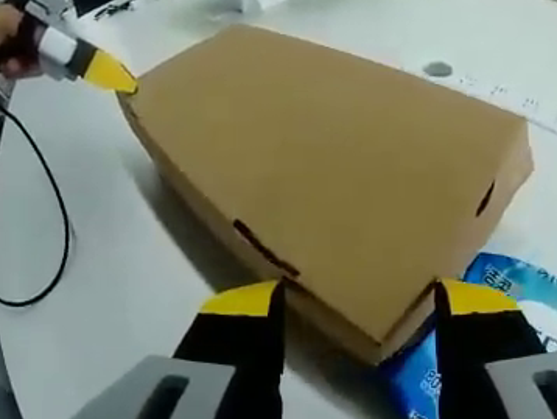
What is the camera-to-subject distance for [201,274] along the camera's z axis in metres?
0.242

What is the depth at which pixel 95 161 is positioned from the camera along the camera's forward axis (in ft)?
1.199

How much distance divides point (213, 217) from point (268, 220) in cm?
4.2

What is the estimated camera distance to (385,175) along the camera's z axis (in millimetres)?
139

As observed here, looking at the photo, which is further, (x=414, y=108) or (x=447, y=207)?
(x=414, y=108)

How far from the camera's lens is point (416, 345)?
0.140 m

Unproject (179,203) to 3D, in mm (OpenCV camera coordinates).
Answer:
(-91, -3, 292)

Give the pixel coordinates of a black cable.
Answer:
(66, 221)

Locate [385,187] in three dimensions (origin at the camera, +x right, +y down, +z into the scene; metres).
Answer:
(0.045, -0.009, 0.135)

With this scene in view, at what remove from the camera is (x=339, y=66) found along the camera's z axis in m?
0.201

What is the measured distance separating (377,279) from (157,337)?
175mm

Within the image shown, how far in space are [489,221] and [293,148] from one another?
104 mm

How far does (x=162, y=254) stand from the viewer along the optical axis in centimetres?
26.0

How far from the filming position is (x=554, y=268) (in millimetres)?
170

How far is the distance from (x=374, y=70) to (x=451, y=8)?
0.493 meters

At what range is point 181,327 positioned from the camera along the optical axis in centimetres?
21.8

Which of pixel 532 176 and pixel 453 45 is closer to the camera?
pixel 532 176
